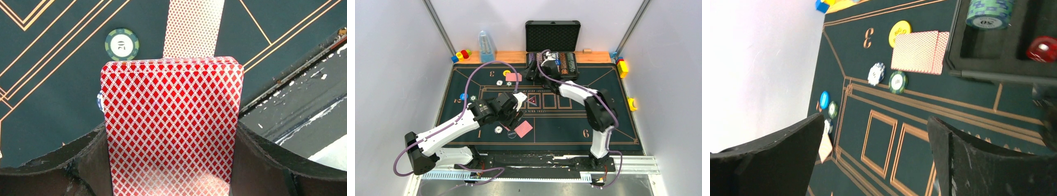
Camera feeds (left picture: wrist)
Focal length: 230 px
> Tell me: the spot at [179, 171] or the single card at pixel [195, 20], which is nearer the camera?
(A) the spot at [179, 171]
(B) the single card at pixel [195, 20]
A
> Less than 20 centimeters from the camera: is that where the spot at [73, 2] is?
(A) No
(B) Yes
A
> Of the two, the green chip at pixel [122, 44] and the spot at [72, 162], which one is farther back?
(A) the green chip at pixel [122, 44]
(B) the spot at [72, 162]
A
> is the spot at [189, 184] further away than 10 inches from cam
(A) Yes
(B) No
B
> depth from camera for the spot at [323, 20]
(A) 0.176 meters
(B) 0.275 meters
B
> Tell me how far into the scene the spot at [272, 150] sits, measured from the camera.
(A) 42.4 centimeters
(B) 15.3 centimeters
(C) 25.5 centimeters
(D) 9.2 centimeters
D
